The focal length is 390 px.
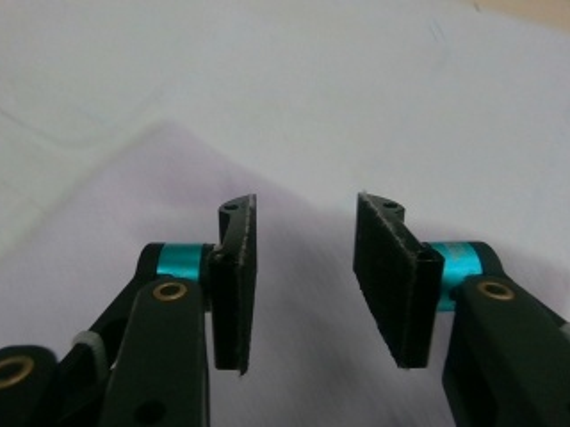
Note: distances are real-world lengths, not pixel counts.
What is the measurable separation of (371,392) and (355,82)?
6.46 inches

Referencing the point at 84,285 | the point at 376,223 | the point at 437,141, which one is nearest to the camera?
the point at 376,223

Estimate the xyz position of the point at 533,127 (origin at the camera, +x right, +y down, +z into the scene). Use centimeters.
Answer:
(12.8, -4.5, 20.5)

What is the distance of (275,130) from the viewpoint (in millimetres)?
209

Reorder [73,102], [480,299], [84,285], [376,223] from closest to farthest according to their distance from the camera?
[480,299] < [376,223] < [84,285] < [73,102]

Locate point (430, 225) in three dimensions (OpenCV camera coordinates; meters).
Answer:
(0.065, 0.005, 0.178)

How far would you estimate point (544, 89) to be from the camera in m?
0.218

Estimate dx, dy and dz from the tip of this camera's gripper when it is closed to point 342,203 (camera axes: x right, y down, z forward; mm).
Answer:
(24, -11, 71)

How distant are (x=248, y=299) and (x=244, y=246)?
1.2 centimetres

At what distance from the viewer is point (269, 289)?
16.4 centimetres

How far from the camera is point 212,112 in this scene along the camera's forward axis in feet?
0.712

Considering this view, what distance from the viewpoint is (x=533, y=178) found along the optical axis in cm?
18.9

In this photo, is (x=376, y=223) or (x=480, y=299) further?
(x=376, y=223)

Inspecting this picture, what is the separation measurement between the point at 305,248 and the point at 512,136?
0.406ft

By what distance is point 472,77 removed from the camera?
0.225m

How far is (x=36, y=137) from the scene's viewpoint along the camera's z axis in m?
0.212

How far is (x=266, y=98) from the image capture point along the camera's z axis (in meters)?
0.222

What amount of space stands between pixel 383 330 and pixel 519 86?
19.5 centimetres

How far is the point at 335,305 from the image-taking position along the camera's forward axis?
160 millimetres

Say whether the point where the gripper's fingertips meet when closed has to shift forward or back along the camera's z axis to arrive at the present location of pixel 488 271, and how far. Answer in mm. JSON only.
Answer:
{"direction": "back", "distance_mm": 36}

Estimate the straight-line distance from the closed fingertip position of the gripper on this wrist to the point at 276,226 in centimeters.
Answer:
6.7

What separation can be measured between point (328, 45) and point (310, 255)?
5.70 inches

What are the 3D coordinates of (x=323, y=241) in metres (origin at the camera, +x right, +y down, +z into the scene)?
(0.017, 0.012, 0.175)

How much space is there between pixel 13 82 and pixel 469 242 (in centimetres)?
27.7

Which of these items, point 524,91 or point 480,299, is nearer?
point 480,299

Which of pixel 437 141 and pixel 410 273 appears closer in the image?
pixel 410 273

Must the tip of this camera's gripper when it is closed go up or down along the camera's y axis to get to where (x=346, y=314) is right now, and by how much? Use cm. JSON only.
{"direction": "down", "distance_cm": 3.4}
